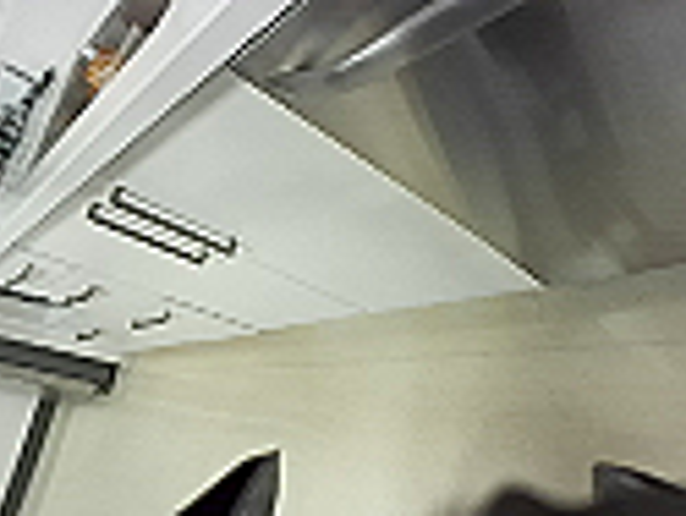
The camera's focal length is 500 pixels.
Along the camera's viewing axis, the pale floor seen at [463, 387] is 111.4 centimetres out.
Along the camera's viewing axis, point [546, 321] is 102.6 centimetres out.
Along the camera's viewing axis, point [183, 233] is 93.5 centimetres out.
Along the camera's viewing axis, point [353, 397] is 135.7 centimetres out.
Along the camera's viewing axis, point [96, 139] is 67.2 centimetres out.
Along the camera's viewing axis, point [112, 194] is 85.8 centimetres out.
